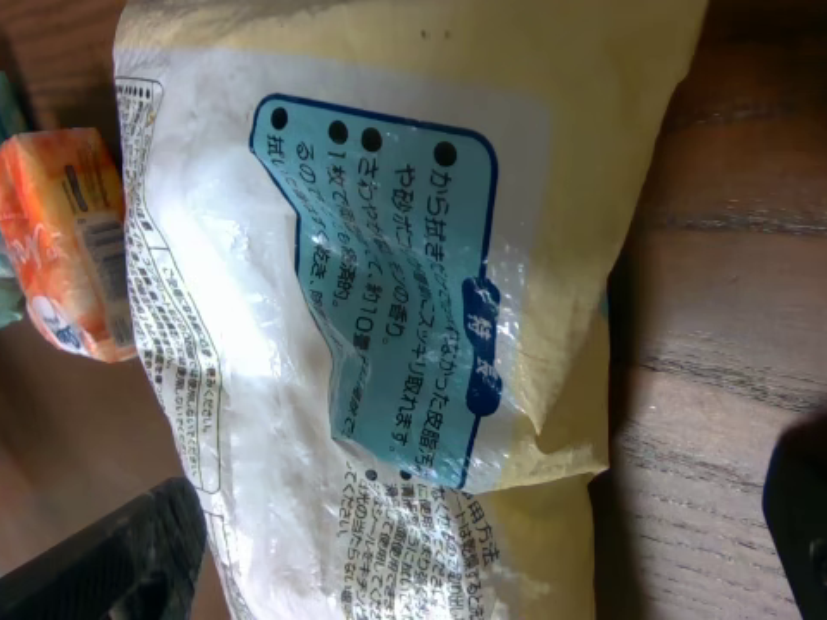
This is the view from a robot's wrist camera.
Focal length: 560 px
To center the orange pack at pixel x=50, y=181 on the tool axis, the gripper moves 12.6 cm left and 3.6 cm up.
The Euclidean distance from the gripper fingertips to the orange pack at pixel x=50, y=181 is 16.2 cm.
